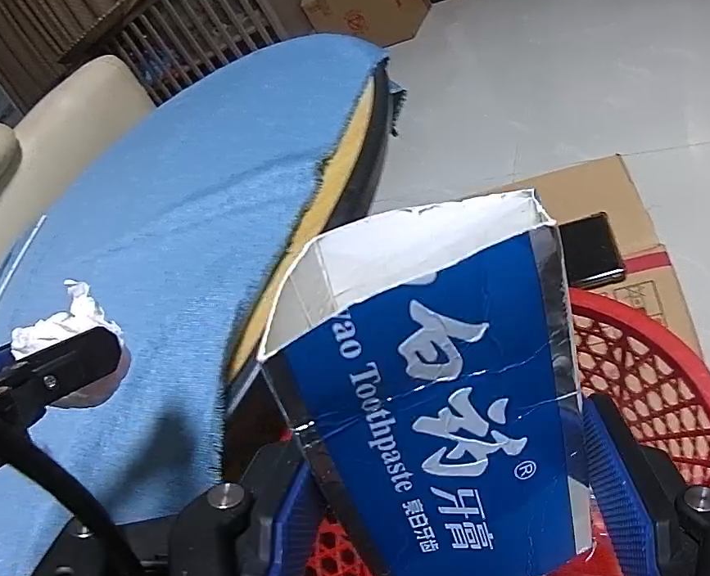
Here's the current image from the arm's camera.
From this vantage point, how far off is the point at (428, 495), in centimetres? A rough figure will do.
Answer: 9 cm
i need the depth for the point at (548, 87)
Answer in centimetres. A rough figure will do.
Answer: 137 cm
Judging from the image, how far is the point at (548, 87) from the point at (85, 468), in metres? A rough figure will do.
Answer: 1.51 m
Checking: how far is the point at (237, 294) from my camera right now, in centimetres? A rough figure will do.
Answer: 31 cm
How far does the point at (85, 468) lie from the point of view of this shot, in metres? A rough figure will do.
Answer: 0.30 m
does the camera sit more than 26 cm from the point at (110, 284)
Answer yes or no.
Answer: yes
